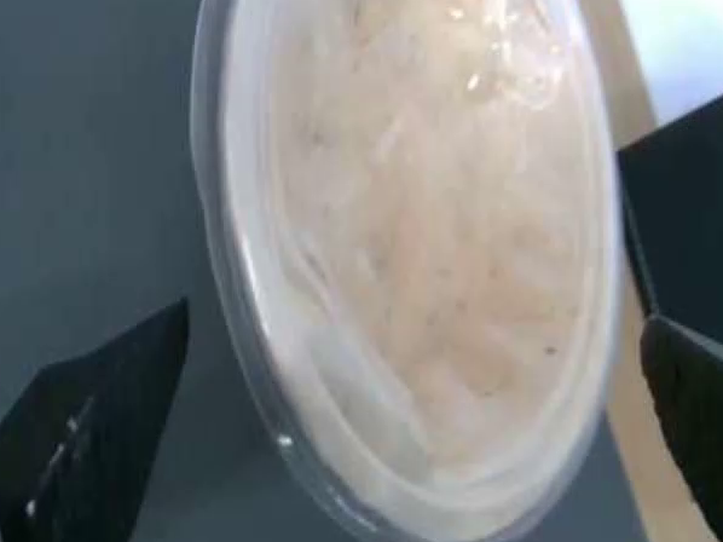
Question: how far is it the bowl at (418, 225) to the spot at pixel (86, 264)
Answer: 110 millimetres

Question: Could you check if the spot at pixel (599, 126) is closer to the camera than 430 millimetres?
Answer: Yep

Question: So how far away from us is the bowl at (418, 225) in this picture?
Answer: 214 millimetres

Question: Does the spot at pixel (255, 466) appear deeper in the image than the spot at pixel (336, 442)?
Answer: Yep

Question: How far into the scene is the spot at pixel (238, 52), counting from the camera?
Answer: 123 millimetres

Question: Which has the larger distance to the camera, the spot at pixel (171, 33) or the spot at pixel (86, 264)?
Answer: The spot at pixel (171, 33)

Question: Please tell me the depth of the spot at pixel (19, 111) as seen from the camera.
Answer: 161 millimetres

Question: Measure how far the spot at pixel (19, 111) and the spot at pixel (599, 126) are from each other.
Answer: 200 millimetres

